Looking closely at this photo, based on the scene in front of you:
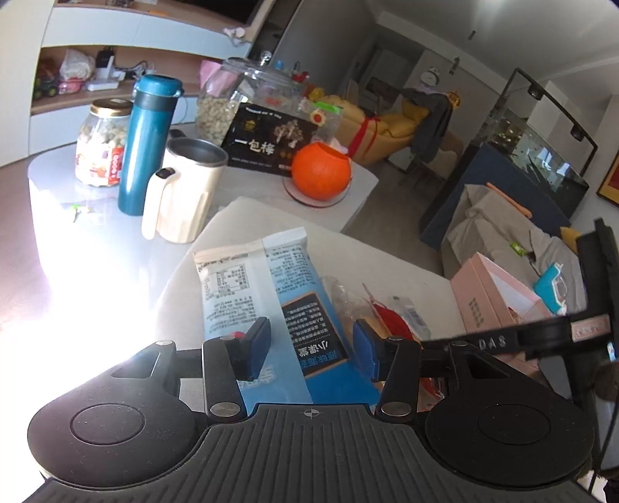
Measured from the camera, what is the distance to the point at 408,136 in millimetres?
1801

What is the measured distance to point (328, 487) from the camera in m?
0.04

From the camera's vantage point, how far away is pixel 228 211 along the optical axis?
317 mm

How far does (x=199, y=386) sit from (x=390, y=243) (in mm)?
1724

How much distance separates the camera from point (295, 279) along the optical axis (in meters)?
0.18

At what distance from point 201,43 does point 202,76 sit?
369 millimetres

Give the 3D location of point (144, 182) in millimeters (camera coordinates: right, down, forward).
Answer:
(-244, -107, 367)

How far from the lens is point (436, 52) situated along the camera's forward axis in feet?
12.98

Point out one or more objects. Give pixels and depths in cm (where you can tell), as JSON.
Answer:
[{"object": "glass jar", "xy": [101, 147]}, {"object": "blue-and-white snack packet", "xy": [267, 286], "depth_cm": 18.2}, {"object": "blue flask", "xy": [147, 143], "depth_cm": 33.1}, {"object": "black box", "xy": [271, 143], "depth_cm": 69.6}, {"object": "cream mug", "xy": [186, 190], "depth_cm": 34.5}, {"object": "orange pumpkin bucket", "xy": [321, 170], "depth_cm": 66.4}]

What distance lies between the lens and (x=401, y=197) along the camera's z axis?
2.75m

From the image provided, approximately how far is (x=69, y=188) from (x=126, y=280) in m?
0.24

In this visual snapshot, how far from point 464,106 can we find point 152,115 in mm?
5640

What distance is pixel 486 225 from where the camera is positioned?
149.0cm

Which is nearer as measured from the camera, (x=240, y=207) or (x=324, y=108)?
(x=240, y=207)

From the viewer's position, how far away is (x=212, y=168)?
0.34 metres

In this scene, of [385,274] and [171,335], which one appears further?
[385,274]

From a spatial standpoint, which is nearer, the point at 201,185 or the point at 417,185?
the point at 201,185

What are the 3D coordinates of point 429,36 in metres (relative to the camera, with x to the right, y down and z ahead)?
(2.187, -3.994, 3.837)
